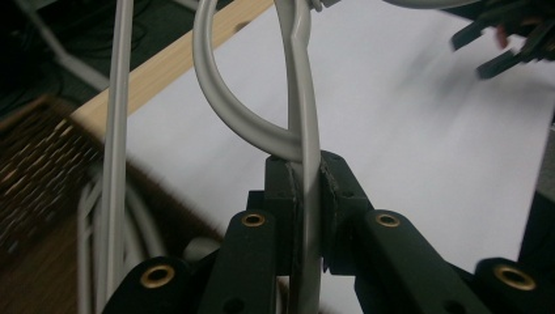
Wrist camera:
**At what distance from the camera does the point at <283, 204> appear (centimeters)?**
roughly 8.0 centimeters

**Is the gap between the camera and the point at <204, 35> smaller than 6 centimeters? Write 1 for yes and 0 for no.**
0

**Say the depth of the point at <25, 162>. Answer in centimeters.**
roughly 28.0 centimeters

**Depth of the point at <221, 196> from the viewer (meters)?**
roughly 0.350 meters

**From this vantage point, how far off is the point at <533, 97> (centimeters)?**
roughly 43.9 centimeters

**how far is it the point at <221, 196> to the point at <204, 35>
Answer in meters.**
roughly 0.242 meters

